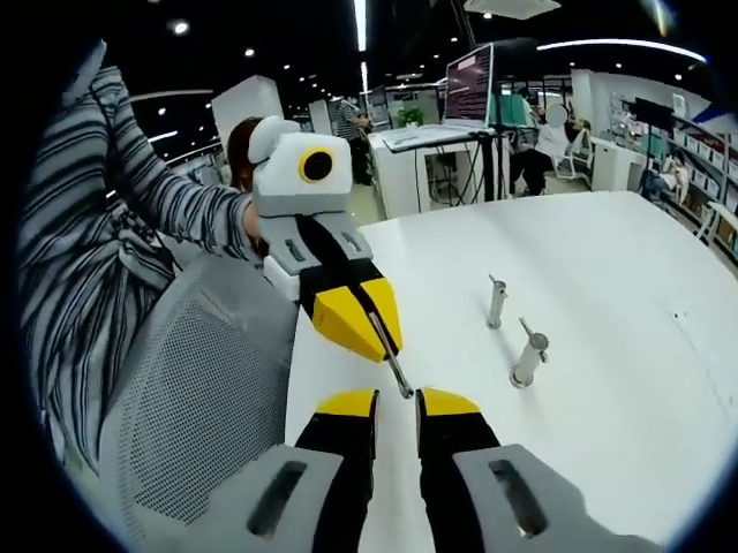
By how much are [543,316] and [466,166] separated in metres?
2.08

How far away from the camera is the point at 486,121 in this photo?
45.4 cm

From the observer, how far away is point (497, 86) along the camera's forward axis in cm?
116.1

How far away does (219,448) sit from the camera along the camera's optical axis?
161 millimetres

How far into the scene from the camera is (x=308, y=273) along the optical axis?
5.53 inches

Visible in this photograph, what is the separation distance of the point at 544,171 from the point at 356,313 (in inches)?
100.12

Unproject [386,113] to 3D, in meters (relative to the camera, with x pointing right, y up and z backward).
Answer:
(0.051, 2.986, -3.592)

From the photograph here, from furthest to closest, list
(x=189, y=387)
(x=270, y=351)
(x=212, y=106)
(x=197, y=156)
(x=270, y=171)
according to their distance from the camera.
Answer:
(x=197, y=156)
(x=212, y=106)
(x=270, y=351)
(x=189, y=387)
(x=270, y=171)

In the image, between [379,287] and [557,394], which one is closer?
[379,287]

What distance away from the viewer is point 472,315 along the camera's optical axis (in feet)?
0.96

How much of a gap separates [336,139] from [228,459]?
1.013ft

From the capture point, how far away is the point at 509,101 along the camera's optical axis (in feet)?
3.89

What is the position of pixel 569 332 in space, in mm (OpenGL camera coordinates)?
(228, -62, -234)

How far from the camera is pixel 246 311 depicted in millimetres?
290

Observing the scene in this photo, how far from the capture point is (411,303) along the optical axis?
33.2cm

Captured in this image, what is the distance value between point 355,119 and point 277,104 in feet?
6.16

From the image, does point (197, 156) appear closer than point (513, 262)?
No
